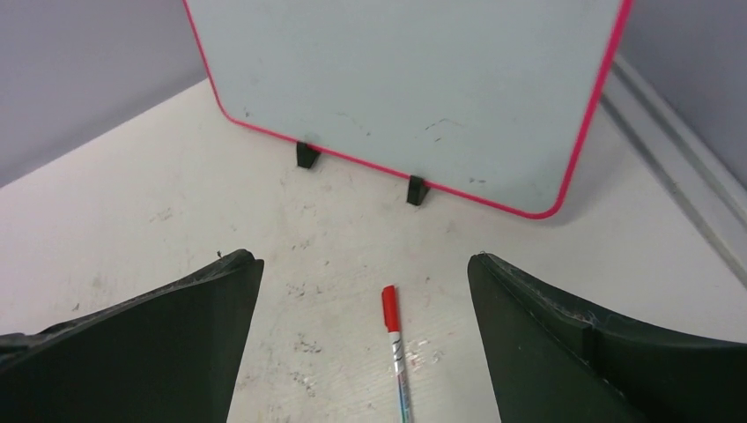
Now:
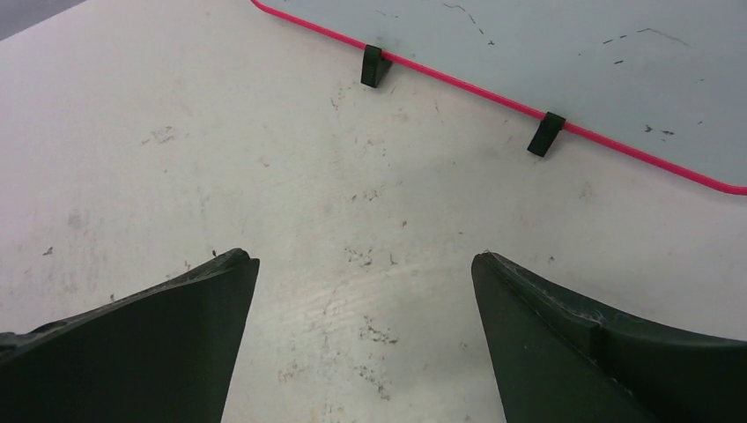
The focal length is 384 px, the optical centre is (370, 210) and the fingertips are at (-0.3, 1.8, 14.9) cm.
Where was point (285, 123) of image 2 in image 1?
[249, 199]
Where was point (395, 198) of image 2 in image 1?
[321, 245]
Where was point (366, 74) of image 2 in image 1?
[301, 159]
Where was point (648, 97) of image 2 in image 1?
[462, 159]
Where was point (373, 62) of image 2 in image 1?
[303, 151]
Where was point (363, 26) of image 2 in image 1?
[296, 129]
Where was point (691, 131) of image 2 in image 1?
[494, 179]
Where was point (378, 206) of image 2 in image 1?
[309, 252]
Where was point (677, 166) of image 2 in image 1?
[498, 204]
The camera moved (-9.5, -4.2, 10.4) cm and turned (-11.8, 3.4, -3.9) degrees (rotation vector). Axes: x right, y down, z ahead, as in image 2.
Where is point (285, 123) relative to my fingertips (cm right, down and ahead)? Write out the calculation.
Same point in image 1: (249, 199)
Lens distortion: small
Without the rotation = (249, 199) rotated by (11.8, -3.4, 3.9) degrees = (223, 108)
Shift in x = 223 − 285 = -62 px
Pixels from centre = 223 − 370 = -147 px
Depth = (focal length × move right − pixels from centre × move ahead) ÷ shift = (384 × (-9.5) − (-147) × 10.4) ÷ (-62) = (-3648 − (-1528.8)) ÷ (-62) = -2119.2 ÷ (-62) = 34.2 cm
Right of the camera = (x − centre x) × depth ÷ focal length = (285 − 370) × 34.2 ÷ 384 = -7.6 cm
Down from the camera = (y − centre y) × depth ÷ focal length = (123 − 210) × 34.2 ÷ 384 = -7.7 cm
From the fingertips = (right, down, depth) − fingertips = (-7.6, -7.7, 34.2) − (-0.3, 1.8, 14.9) = (-7.3, -9.5, 19.3) cm
Would closing now pinch that exact spot? no
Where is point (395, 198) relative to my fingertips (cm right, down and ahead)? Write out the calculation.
Same point in image 1: (321, 245)
Lens distortion: small
Without the rotation = (321, 245) rotated by (11.8, -3.4, 3.9) degrees = (298, 161)
Shift in x = 298 − 395 = -97 px
Pixels from centre = 298 − 370 = -72 px
Depth = (focal length × move right − pixels from centre × move ahead) ÷ shift = (384 × (-9.5) − (-72) × 10.4) ÷ (-97) = (-3648 − (-748.8)) ÷ (-97) = -2899.2 ÷ (-97) = 29.9 cm
Right of the camera = (x − centre x) × depth ÷ focal length = (395 − 370) × 29.9 ÷ 384 = 1.9 cm
Down from the camera = (y − centre y) × depth ÷ focal length = (198 − 210) × 29.9 ÷ 384 = -0.9 cm
From the fingertips = (right, down, depth) − fingertips = (1.9, -0.9, 29.9) − (-0.3, 1.8, 14.9) = (2.2, -2.7, 15.0) cm
Would closing now pinch that exact spot? no
